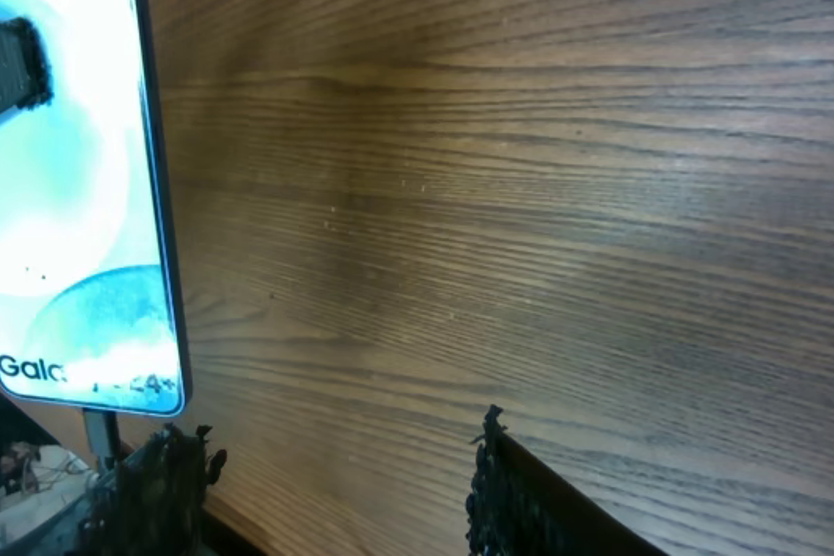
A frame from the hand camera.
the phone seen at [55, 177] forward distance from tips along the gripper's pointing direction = 77 mm.
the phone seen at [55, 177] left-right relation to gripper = Left.
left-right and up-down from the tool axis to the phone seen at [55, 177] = Left by 87 mm; up by 34 mm.
